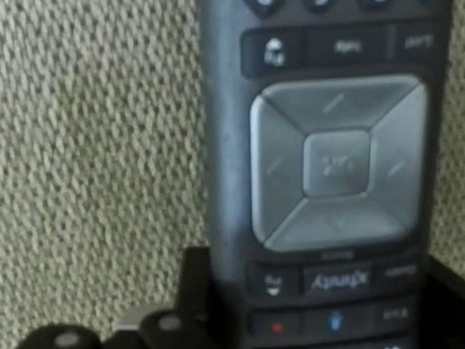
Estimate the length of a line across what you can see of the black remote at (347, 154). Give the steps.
Real size ≈ 4.6 cm
Endpoints: (209, 154), (436, 154)
Apparent size = 436 - 209 = 227 px
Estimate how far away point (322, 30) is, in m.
0.120
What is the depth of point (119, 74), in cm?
17.7
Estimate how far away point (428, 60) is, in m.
0.125
